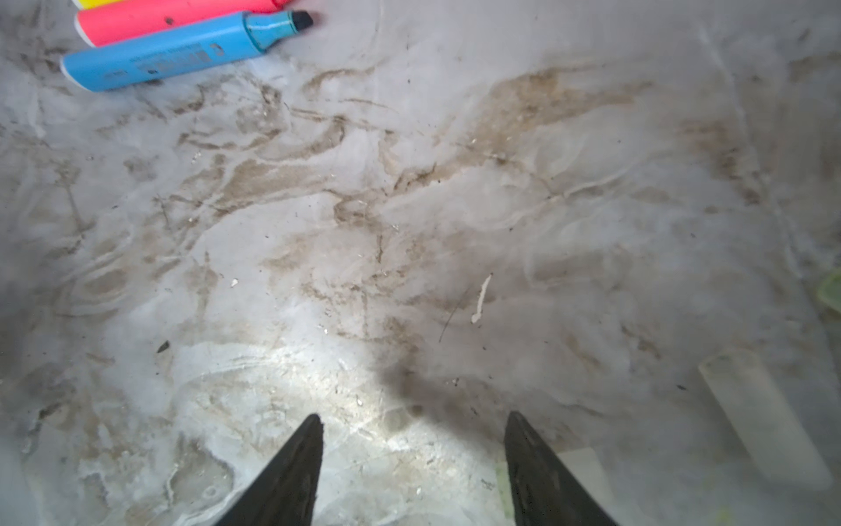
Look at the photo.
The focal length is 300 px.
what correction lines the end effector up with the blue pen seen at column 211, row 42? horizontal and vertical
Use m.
Left: 0.08 m, up: 0.11 m
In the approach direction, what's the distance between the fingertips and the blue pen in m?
0.09 m
